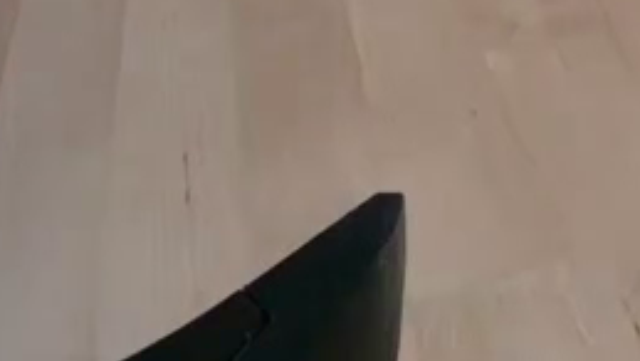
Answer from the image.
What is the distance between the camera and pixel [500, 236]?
24.5 cm

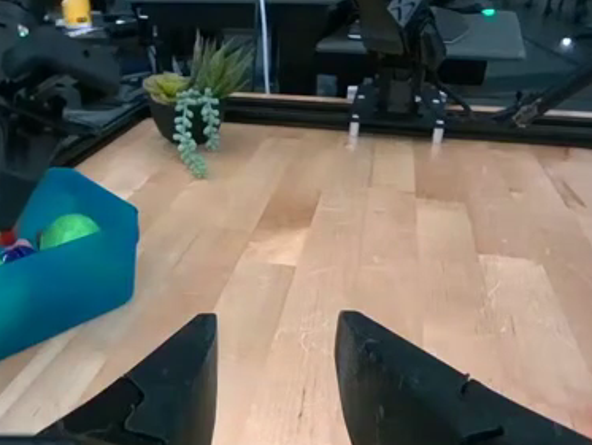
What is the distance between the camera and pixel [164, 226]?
45.7 cm

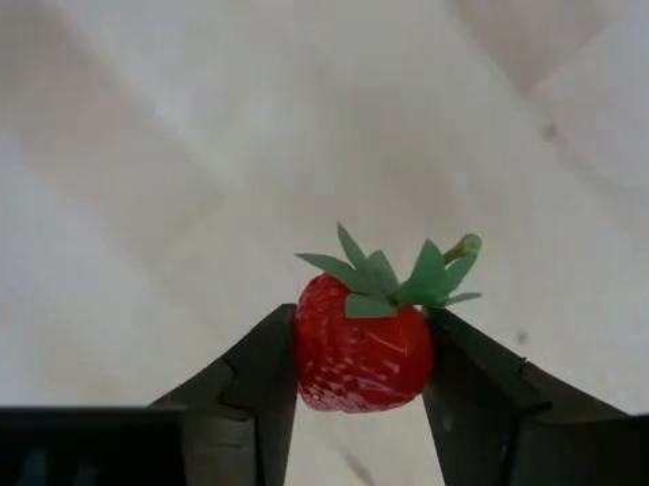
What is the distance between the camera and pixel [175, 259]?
16.0 cm

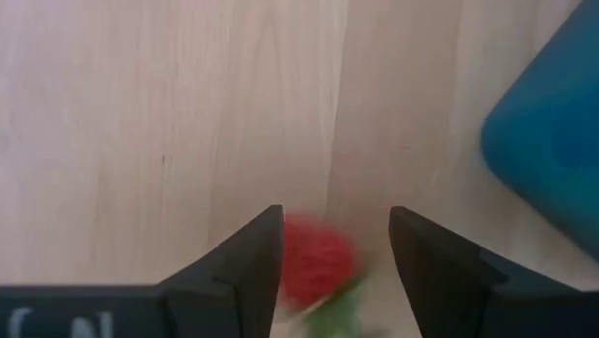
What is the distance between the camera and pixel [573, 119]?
8.8 cm

